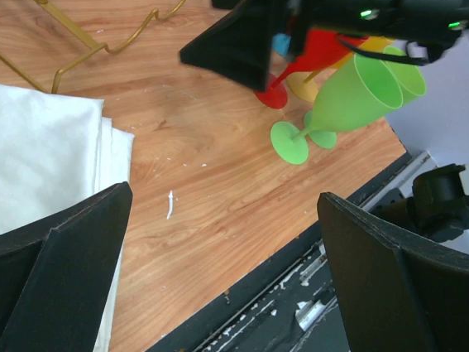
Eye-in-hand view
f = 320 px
Find the real distance, not the image one, between the green cup seen at x=362, y=91 and the white cloth seen at x=36, y=152. I need it in inches.
=> 13.4 inches.
Sanity check: how long is the green cup seen at x=362, y=91 really (inches)?
=> 4.3 inches.
teleop here, will the green cup seen at x=362, y=91 fit between the pads at 1.2 inches open? Reply YES or NO.
=> NO.
The green cup seen at x=362, y=91 and the white cloth: which is further from the camera?
=> The green cup.
